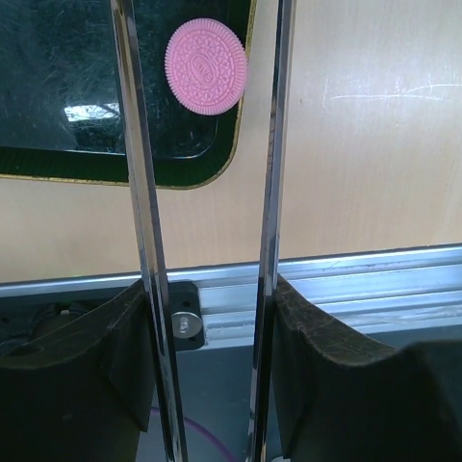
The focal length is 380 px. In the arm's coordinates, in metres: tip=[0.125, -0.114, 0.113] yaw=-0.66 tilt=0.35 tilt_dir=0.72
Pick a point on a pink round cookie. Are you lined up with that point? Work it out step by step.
Pink round cookie: pixel (205, 63)
Where the gripper would land: (209, 190)
Gap right in the picture ~ 0.000 m
Gap up in the picture ~ 0.068 m
Picture right, in the arm's axes = (cos(yaw), sin(yaw)) = (cos(-0.66), sin(-0.66)) = (0.790, -0.613)
Picture up, in the arm's axes = (-sin(yaw), cos(yaw)) = (0.613, 0.790)
Move = gap right * picture right + gap up * picture up = 0.000 * (0.790, -0.613) + 0.068 * (0.613, 0.790) = (0.042, 0.054) m
New position = tip + move = (0.125, -0.114) + (0.042, 0.054) = (0.167, -0.060) m
Distance to move = sqrt(0.042**2 + 0.054**2) = 0.068 m
Lined up (within 0.02 m)? 0.068 >= 0.02, so no
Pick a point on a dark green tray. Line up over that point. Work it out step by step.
Dark green tray: pixel (192, 144)
Where the gripper would land: (209, 190)
Gap right in the picture ~ -0.009 m
Gap up in the picture ~ 0.021 m
Picture right, in the arm's axes = (cos(yaw), sin(yaw)) = (cos(-0.66), sin(-0.66)) = (0.790, -0.613)
Picture up, in the arm's axes = (-sin(yaw), cos(yaw)) = (0.613, 0.790)
Move = gap right * picture right + gap up * picture up = -0.009 * (0.790, -0.613) + 0.021 * (0.613, 0.790) = (0.006, 0.022) m
New position = tip + move = (0.125, -0.114) + (0.006, 0.022) = (0.131, -0.092) m
Distance to move = sqrt(0.006**2 + 0.022**2) = 0.023 m
Lined up before moving (within 0.02 m)? 0.023 >= 0.02, so no
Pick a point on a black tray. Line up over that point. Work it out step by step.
Black tray: pixel (19, 101)
Where the gripper would land: (209, 190)
Gap right in the picture ~ -0.103 m
Gap up in the picture ~ 0.048 m
Picture right, in the arm's axes = (cos(yaw), sin(yaw)) = (cos(-0.66), sin(-0.66)) = (0.790, -0.613)
Picture up, in the arm's axes = (-sin(yaw), cos(yaw)) = (0.613, 0.790)
Move = gap right * picture right + gap up * picture up = -0.103 * (0.790, -0.613) + 0.048 * (0.613, 0.790) = (-0.052, 0.101) m
New position = tip + move = (0.125, -0.114) + (-0.052, 0.101) = (0.073, -0.013) m
Distance to move = sqrt((-0.052)**2 + 0.101**2) = 0.114 m
Lined up before moving (within 0.02 m)? 0.114 >= 0.02, so no
